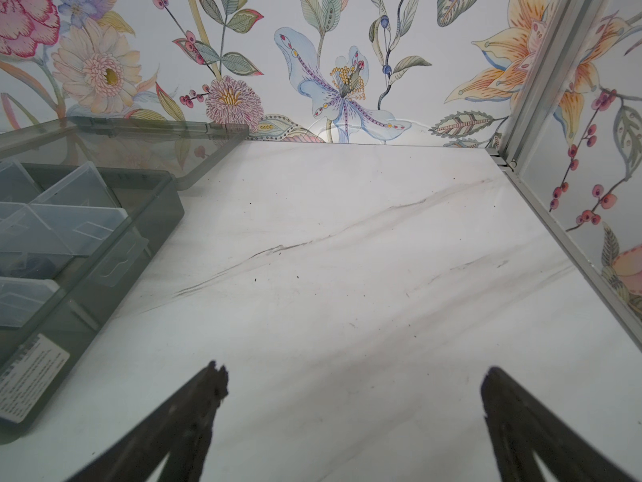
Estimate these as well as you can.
The left/right displacement of the box at (111, 267) relative to the tool tip is 0.166 m to the left.
